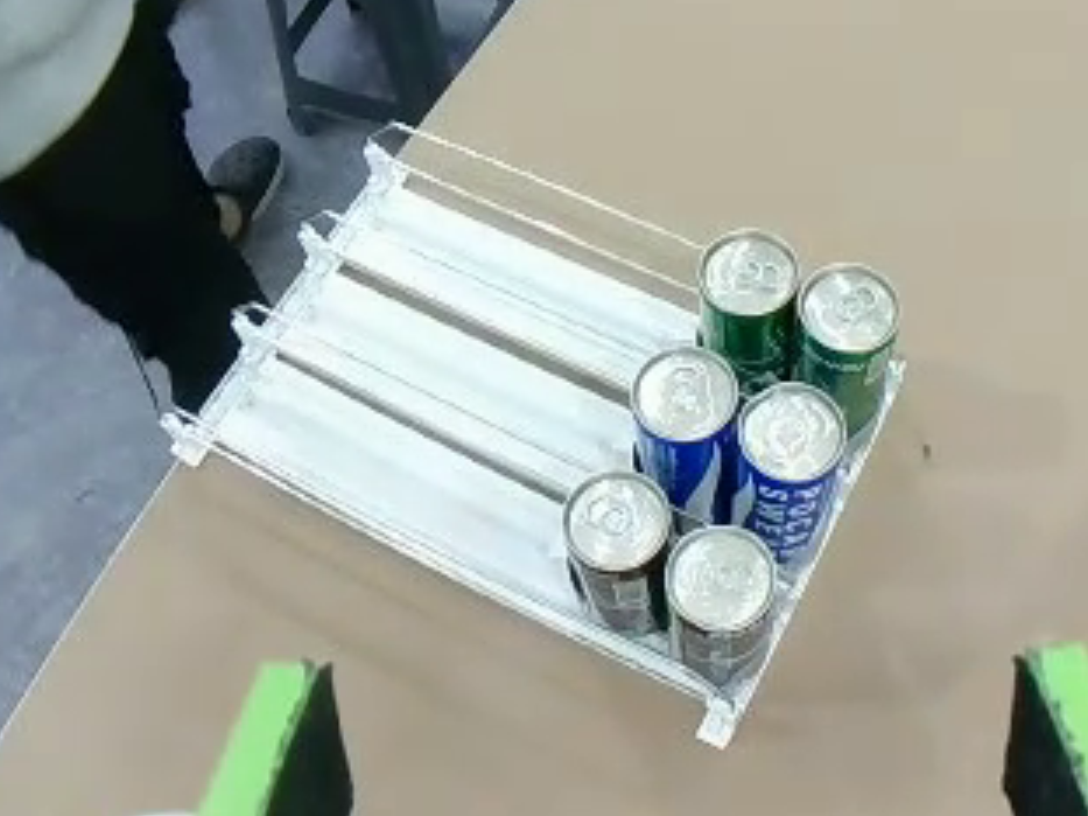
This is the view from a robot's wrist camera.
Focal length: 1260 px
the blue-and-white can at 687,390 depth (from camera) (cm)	60.3
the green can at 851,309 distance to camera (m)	0.624
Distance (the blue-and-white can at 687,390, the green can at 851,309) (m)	0.093
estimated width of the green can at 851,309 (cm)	4.5
